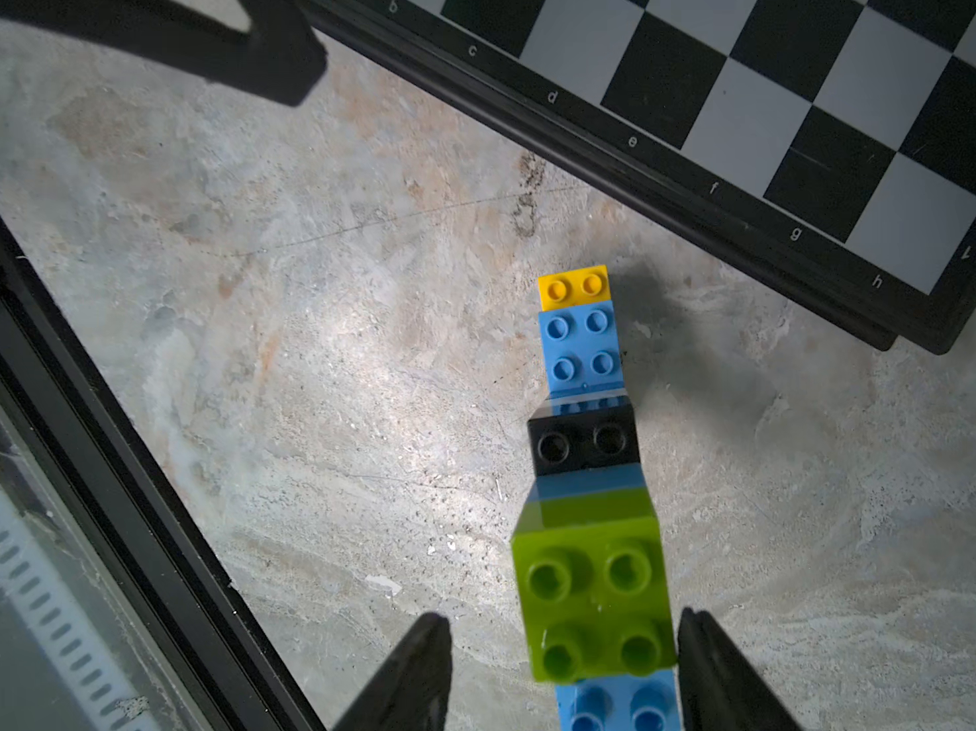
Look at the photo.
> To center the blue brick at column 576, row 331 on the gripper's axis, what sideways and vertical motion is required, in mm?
right: 6 mm and up: 28 mm
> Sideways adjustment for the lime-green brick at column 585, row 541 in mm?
right: 6 mm
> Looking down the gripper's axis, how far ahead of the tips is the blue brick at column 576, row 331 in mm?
97 mm
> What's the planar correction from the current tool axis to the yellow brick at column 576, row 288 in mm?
right: 7 mm and up: 39 mm
